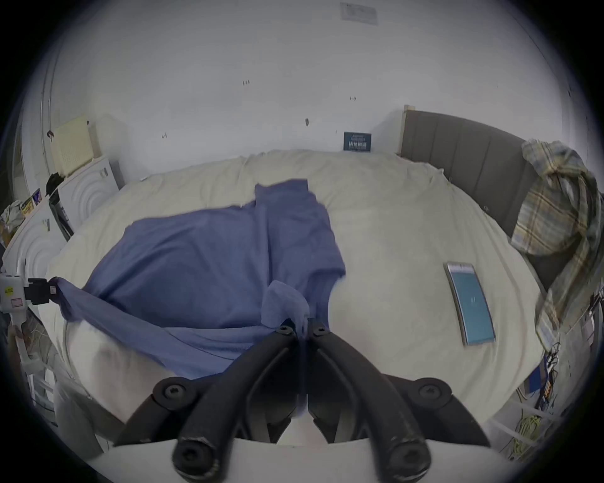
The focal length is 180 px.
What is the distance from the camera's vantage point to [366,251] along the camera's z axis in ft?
1.017

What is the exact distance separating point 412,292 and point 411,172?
0.563 meters

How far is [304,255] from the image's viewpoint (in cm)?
28.9

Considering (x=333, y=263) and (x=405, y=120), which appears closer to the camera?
(x=333, y=263)

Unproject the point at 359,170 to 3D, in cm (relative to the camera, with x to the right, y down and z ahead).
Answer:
(21.6, -26.7, 61.6)

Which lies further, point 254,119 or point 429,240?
point 254,119

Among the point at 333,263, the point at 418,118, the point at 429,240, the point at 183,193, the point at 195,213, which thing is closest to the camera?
the point at 333,263

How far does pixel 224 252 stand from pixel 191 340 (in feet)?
0.563

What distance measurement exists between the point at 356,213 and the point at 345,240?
0.305 feet

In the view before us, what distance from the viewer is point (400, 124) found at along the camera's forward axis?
85.4 centimetres

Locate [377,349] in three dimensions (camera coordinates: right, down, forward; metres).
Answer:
(0.096, 0.136, 0.187)

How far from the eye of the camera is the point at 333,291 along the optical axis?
0.255 meters

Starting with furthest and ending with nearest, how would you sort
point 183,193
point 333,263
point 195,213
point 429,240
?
point 183,193 → point 195,213 → point 429,240 → point 333,263

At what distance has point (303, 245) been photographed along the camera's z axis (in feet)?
1.001

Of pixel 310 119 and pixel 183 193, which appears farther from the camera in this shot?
pixel 310 119

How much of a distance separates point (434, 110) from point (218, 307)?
4.813 ft

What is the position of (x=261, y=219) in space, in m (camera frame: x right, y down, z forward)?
(-0.080, -0.045, 0.350)

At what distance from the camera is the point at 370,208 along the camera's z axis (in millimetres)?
399

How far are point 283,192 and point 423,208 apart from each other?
0.372 m

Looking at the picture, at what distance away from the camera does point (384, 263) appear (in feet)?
0.942

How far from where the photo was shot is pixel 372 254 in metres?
0.303

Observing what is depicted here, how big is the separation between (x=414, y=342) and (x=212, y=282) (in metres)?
0.314

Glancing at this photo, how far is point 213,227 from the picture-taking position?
14.05 inches
